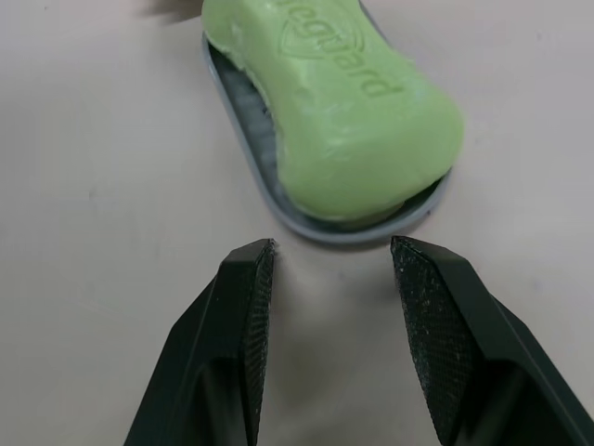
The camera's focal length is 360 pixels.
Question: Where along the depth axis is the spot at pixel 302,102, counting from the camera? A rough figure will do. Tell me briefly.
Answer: It's 9 centimeters away.

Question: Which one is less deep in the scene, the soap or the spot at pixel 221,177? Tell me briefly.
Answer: The soap is closer.

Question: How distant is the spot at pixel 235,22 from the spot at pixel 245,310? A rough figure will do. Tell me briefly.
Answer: Close to 9 centimeters.

